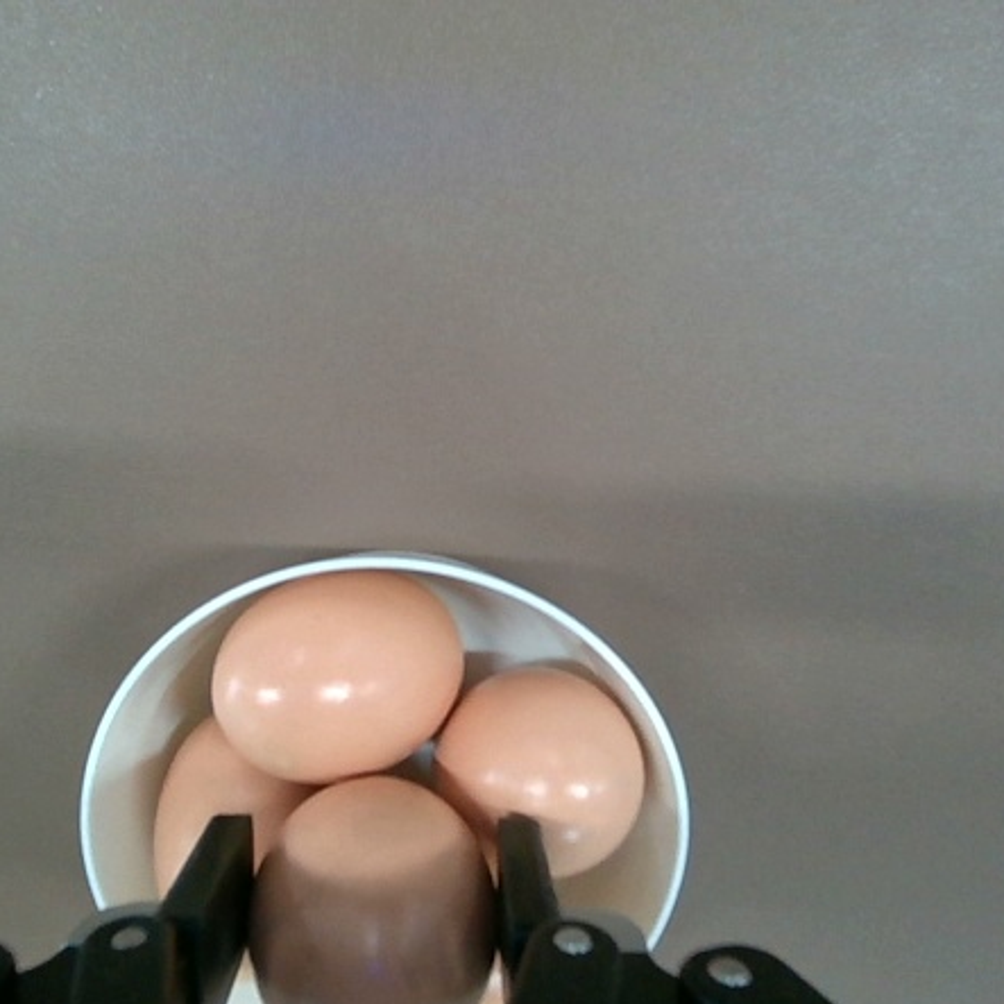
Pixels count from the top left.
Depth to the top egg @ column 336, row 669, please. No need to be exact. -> The depth is 16 cm.
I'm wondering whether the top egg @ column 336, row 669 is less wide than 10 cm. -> Yes.
